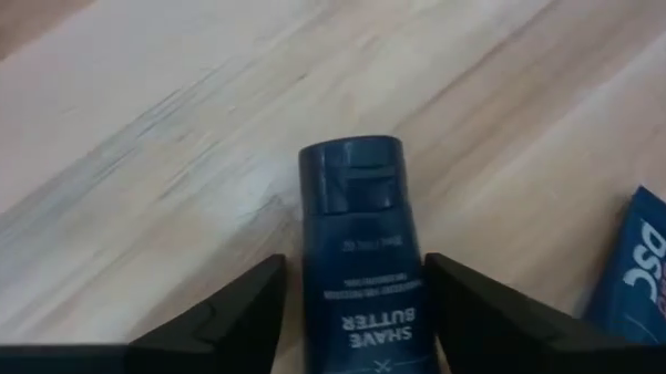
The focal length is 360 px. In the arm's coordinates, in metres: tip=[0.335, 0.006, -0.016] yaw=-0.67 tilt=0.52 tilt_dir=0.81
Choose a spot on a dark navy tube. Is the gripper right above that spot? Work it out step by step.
Dark navy tube: pixel (371, 353)
Going straight down, the gripper lands at: (359, 265)
Gap right in the image ≈ -0.001 m
Gap up in the image ≈ -0.019 m
Image right, in the arm's axes = (cos(yaw), sin(yaw)) = (cos(-0.67), sin(-0.67)) = (0.784, -0.621)
Image up, in the arm's axes = (-sin(yaw), cos(yaw)) = (0.621, 0.784)
Move = gap right * image right + gap up * image up = -0.001 * (0.784, -0.621) + (-0.019) * (0.621, 0.784) = (-0.013, -0.014) m
Target = tip + move = (0.335, 0.006) + (-0.013, -0.014) = (0.322, -0.008) m
Length of the move = sqrt((-0.013)^2 + (-0.014)^2) = 0.019 m
Lined up (within 0.02 m)? 0.019 < 0.02, so yes
